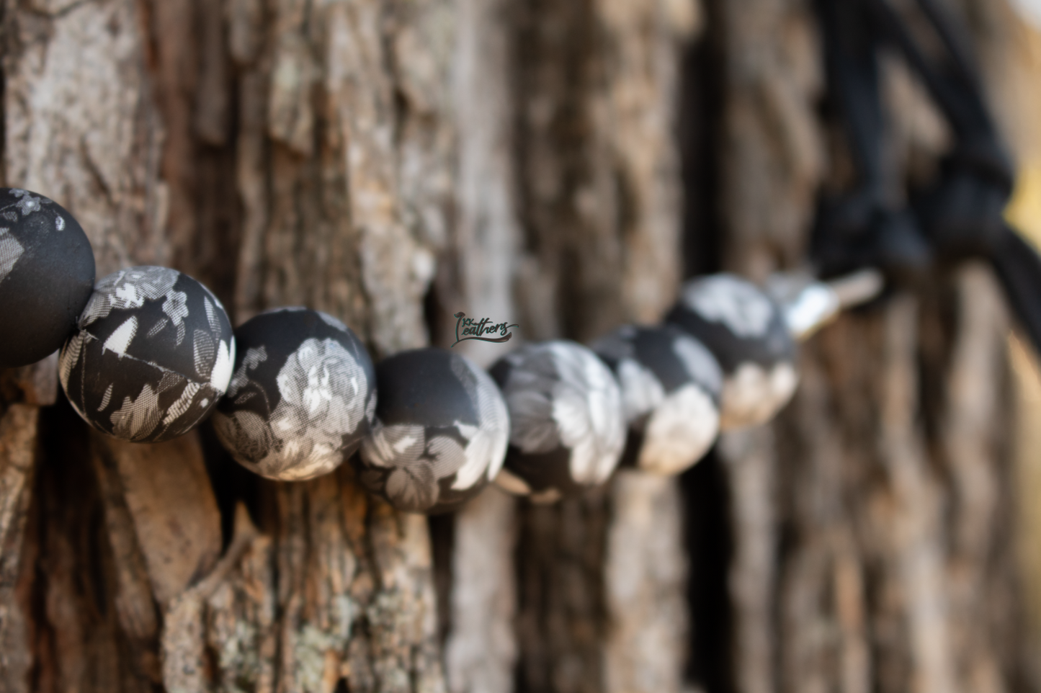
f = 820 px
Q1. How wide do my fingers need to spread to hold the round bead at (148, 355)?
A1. ~0.8in

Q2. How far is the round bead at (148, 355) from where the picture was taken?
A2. ~3.6in

